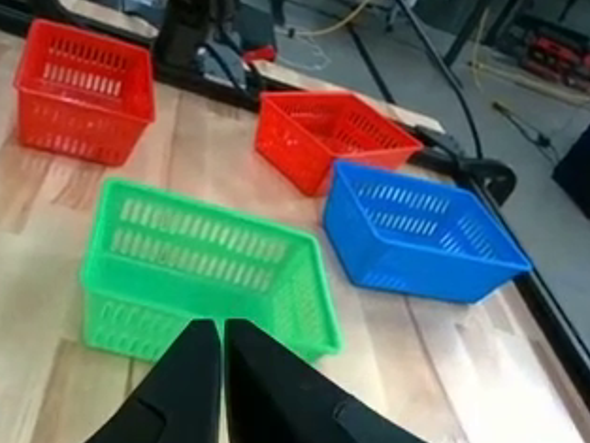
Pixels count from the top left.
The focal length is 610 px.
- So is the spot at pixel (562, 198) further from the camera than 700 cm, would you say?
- No
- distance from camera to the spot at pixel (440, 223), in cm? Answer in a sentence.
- The range from the camera to the spot at pixel (440, 223) is 62.9 cm.
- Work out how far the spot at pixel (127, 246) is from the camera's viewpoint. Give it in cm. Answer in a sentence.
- The spot at pixel (127, 246) lies at roughly 41.5 cm from the camera.
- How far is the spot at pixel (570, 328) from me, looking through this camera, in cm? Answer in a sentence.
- In this image, the depth of the spot at pixel (570, 328) is roughly 57.8 cm.
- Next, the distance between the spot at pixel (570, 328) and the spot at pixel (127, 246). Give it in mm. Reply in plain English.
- Straight-line distance, the spot at pixel (570, 328) to the spot at pixel (127, 246): 393 mm.
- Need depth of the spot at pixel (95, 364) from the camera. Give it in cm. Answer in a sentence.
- The spot at pixel (95, 364) sits 33.6 cm from the camera.
